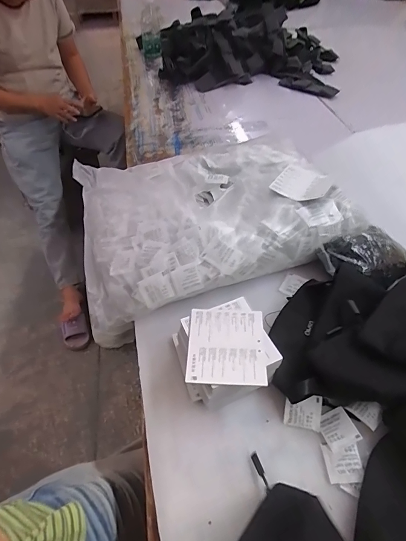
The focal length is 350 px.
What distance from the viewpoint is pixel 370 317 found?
16.93 inches

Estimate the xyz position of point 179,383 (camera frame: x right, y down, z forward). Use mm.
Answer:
(-31, 148, 454)

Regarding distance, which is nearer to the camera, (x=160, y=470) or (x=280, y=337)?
(x=160, y=470)

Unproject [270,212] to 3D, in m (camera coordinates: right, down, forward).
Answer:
(0.108, -0.093, 0.552)

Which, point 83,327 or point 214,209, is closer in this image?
point 214,209

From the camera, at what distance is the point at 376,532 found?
1.061 ft

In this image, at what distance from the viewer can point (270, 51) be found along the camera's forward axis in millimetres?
1180

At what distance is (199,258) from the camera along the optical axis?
0.504m

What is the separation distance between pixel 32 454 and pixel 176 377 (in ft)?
3.091

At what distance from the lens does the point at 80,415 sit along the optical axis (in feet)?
4.073

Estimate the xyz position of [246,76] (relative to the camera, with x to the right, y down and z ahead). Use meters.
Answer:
(0.147, -0.660, 1.174)

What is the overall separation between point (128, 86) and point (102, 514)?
4.292 ft

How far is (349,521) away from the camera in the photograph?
346 mm

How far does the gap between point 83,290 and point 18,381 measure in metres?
0.442

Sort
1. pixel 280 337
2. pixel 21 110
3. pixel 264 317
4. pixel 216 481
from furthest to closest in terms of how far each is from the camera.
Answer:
pixel 21 110
pixel 264 317
pixel 280 337
pixel 216 481

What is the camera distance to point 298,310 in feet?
1.578

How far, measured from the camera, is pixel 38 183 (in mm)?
1342

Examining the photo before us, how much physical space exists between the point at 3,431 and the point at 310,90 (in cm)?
150.8

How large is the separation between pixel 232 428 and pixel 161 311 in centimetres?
19.6

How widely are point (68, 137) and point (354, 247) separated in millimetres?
1314

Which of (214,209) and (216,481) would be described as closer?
(216,481)

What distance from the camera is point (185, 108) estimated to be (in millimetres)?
1072

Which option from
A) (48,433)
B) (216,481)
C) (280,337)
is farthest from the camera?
(48,433)
